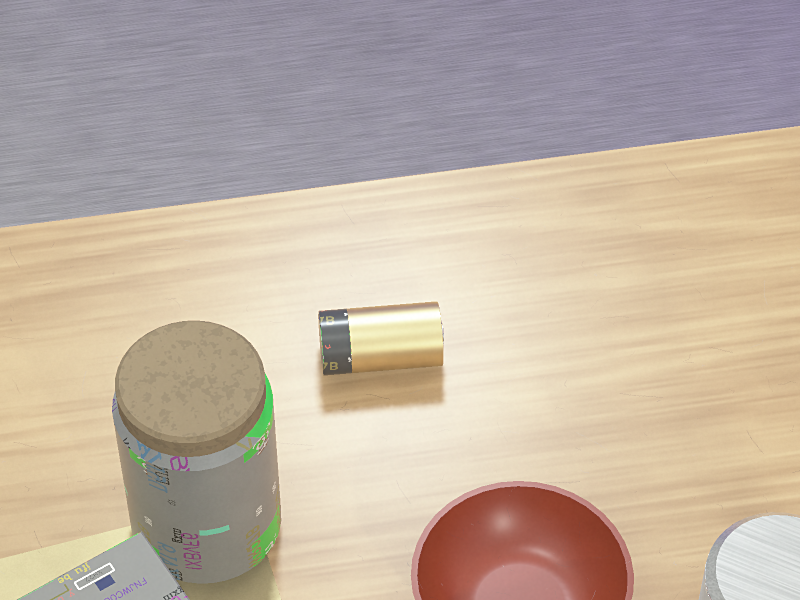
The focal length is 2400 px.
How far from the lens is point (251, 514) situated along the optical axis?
1.114 metres

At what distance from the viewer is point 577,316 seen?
4.096 feet

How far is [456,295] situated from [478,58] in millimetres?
1328

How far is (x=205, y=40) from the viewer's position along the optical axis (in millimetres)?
2574

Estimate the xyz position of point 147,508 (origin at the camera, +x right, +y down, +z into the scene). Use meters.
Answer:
(-0.116, 0.096, 1.105)

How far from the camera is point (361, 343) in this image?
3.945 ft

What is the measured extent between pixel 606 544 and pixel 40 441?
11.33 inches

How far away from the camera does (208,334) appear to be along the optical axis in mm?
1087

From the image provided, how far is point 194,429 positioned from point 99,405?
0.170 meters

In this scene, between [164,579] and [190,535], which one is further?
[190,535]

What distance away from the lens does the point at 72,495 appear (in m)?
1.182

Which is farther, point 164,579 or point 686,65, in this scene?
point 686,65

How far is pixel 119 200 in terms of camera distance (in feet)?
8.005

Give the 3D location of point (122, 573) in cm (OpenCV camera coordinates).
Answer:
(-11.2, 11.1, 97.2)

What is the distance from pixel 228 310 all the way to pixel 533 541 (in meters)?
0.211

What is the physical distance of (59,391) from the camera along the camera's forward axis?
4.001 ft

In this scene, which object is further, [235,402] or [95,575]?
[235,402]
